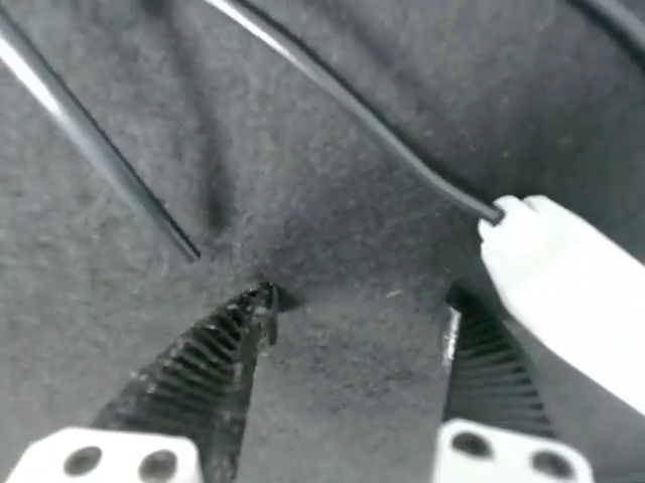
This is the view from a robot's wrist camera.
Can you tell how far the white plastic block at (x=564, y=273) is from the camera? about 9 cm
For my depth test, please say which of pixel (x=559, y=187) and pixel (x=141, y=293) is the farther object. pixel (x=141, y=293)
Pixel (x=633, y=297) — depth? about 9 cm
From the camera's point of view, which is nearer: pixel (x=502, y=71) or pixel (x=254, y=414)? pixel (x=502, y=71)
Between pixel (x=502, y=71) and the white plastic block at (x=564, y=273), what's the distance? about 4 cm
